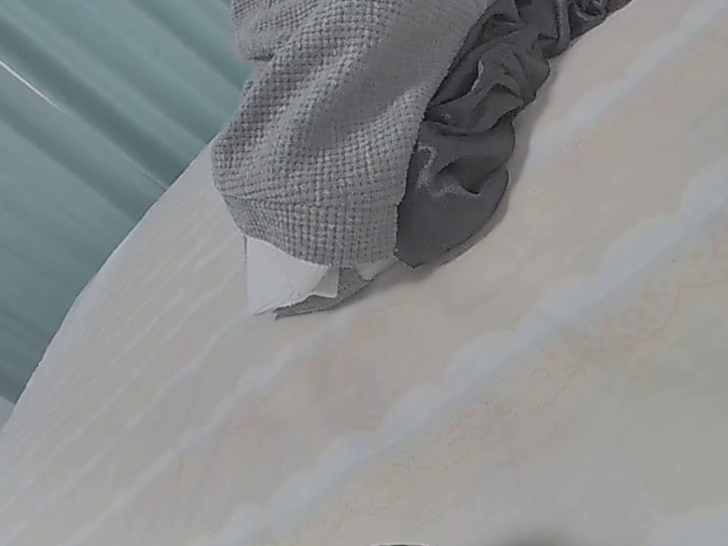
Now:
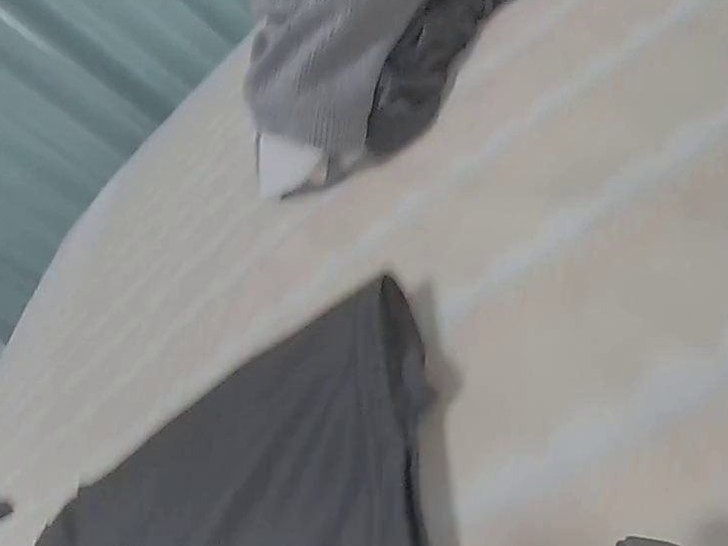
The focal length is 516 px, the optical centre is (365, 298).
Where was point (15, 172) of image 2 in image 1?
[24, 232]
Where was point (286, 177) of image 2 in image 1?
[280, 290]
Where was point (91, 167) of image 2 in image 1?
[101, 227]
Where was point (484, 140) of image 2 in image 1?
[605, 255]
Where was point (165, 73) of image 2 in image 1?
[177, 129]
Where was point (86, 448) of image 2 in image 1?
out of view
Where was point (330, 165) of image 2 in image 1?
[343, 278]
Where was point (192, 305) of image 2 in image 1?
[164, 450]
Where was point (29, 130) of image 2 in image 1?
[38, 189]
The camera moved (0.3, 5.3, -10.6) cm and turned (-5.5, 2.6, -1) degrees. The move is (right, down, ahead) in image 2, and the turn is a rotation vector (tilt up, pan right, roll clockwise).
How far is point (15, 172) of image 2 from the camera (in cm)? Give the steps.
Match in image 1: (24, 232)
Lens distortion: too large to triangulate
Estimated depth ~ 170.7 cm
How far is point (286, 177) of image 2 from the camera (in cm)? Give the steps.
Match in image 1: (280, 290)
Lens distortion: small
With the camera's turn undone = (280, 290) rotated by (5.5, -2.6, 1) degrees = (256, 238)
Disparity in y = 238 - 177 = 61 px
Pixels from centre = 238 - 298 = -60 px
Depth = (focal length * move down - pixels from centre * move ahead) / disparity = (516 * 5.3 - (-60) * (-10.6)) / 61 = (2734.8 - 636) / 61 = 2098.8 / 61 = 34.4 cm
